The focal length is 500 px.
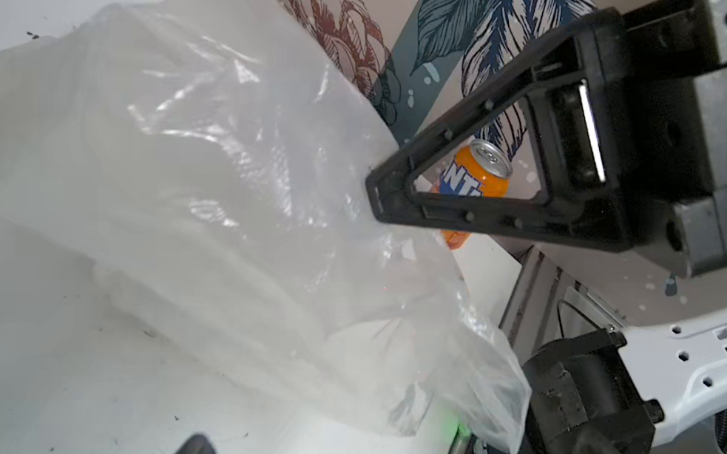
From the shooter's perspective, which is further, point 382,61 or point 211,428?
point 382,61

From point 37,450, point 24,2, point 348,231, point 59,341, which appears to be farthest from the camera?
point 24,2

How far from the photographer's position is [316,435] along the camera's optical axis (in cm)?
38.5

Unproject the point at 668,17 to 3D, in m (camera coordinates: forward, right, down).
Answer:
(0.123, 0.081, -0.052)

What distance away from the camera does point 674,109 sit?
4.76 inches

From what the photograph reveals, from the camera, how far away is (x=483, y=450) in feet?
1.378

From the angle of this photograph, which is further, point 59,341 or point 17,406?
point 59,341

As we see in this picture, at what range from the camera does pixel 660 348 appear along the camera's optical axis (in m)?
0.339

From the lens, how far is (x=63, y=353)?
338 mm

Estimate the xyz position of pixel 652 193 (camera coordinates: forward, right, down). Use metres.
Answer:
(0.135, 0.081, -0.009)

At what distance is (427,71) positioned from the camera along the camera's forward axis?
2.080ft

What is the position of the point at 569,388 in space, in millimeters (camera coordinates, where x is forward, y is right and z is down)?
(346, 142, 101)

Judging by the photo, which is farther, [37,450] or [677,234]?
[37,450]

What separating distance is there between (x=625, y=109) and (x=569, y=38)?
2.5 cm

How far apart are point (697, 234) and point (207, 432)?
12.63 inches

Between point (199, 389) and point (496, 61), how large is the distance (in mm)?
452

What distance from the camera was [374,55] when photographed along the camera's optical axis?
667 millimetres

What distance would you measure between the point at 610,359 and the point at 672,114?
0.879 feet

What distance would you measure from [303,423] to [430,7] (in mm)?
457

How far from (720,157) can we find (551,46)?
0.168ft

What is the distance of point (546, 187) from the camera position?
161mm

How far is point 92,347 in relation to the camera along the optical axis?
0.349 meters

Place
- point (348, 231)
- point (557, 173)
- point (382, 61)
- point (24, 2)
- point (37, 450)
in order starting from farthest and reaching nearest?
point (382, 61)
point (24, 2)
point (37, 450)
point (348, 231)
point (557, 173)
